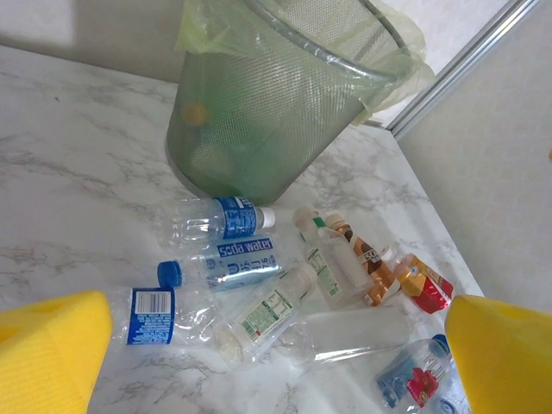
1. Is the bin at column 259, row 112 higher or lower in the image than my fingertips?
The bin at column 259, row 112 is higher in the image.
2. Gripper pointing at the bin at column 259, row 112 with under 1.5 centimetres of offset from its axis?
No.
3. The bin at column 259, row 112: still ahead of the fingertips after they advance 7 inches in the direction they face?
Yes.
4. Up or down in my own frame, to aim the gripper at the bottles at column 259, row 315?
Go down.
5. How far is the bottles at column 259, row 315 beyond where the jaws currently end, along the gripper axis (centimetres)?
Approximately 19.7 centimetres.
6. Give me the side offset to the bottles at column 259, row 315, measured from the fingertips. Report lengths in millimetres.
Maybe 22 millimetres to the left.
